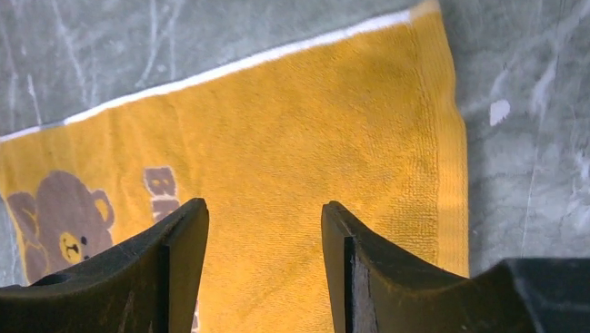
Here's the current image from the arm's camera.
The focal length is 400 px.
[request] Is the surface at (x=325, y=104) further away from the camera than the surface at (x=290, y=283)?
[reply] no
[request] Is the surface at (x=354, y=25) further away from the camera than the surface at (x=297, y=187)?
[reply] no
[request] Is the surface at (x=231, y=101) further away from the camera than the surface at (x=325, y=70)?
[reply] yes
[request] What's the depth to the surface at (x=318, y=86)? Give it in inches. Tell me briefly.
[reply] 8.3 inches or so.
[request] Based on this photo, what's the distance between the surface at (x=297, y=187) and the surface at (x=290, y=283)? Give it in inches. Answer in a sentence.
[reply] It's about 2.4 inches.
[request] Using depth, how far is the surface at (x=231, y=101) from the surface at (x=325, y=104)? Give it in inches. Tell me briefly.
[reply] About 2.6 inches.
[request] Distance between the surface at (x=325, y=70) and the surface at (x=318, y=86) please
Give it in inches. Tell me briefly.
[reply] Best guess: 0.4 inches.
